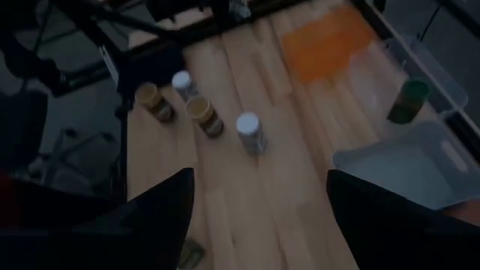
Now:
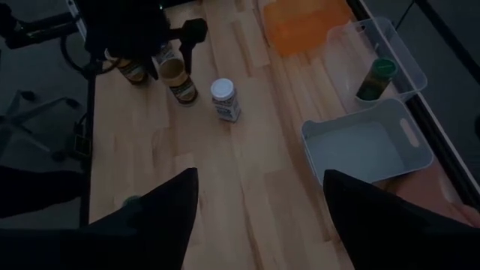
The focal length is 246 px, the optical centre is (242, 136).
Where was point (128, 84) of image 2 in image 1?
[157, 122]
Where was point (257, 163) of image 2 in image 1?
[288, 195]
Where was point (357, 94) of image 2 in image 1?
[389, 118]
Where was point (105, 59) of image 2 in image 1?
[135, 100]
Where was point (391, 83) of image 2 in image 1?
[426, 103]
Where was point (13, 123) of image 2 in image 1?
[58, 159]
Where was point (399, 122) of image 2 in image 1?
[440, 145]
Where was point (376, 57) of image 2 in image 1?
[406, 76]
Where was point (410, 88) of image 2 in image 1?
[449, 106]
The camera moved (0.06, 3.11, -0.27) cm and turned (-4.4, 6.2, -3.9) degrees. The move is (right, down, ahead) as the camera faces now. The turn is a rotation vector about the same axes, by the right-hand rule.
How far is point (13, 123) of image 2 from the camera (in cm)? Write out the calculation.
Same point in image 1: (58, 159)
Lens distortion: small
With the camera's turn undone = (58, 159) rotated by (4.4, -6.2, 3.9) degrees = (13, 127)
Disparity in y = 127 - 123 = 4 px, too small to triangulate
Depth by eye ~ 163.8 cm
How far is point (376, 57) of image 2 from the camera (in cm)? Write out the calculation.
Same point in image 1: (406, 76)
Lens distortion: small
With the camera's turn undone = (406, 76) rotated by (4.4, -6.2, 3.9) degrees = (377, 70)
Disparity in y = 70 - 57 = 13 px
Pixels from centre = 70 - 136 = -66 px
Depth = (focal length * move down - pixels from centre * move ahead) / disparity = (246 * 3.11 - (-66) * (-0.27)) / 13 = (765.06 - 17.82) / 13 = 747.24 / 13 = 57.5 cm
